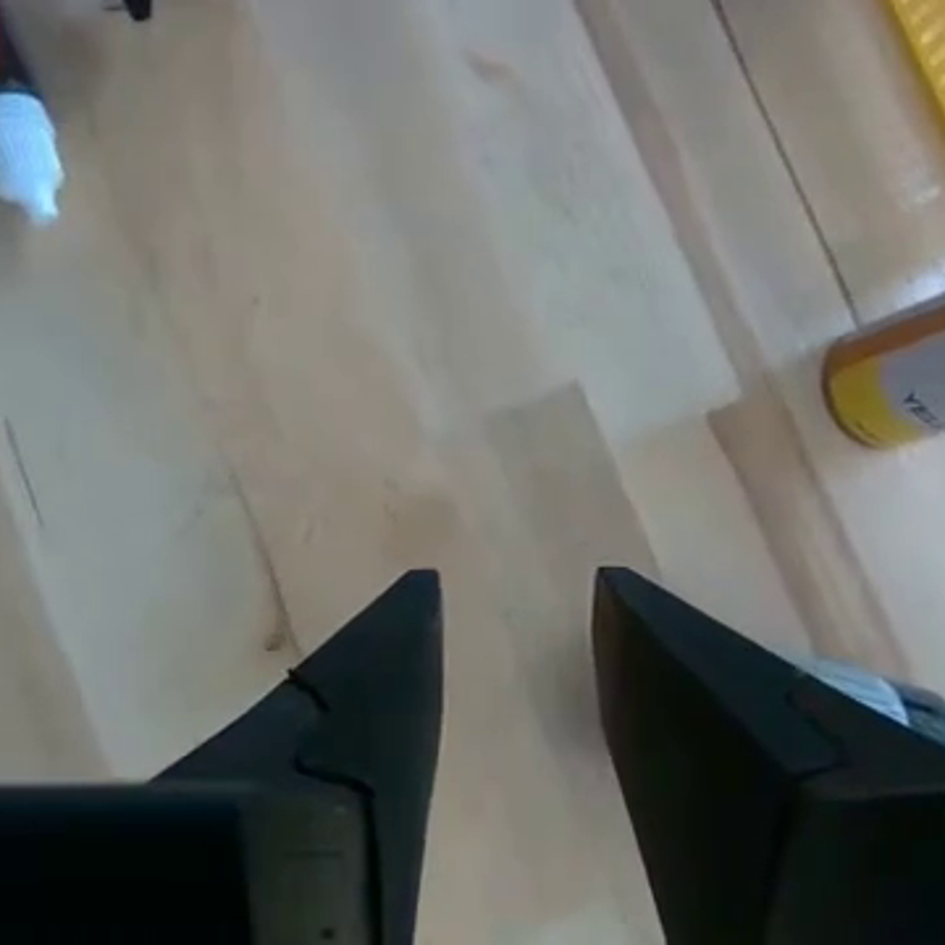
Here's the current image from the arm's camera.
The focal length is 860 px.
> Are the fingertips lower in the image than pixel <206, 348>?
Yes.
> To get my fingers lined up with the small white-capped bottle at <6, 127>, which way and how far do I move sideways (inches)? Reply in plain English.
It's 4.1 inches to the left.
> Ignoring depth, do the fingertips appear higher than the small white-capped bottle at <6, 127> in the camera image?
No.
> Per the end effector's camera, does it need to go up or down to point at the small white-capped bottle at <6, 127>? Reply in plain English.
Head up to aim at the small white-capped bottle at <6, 127>.
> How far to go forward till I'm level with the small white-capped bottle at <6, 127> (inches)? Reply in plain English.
3.7 inches more.
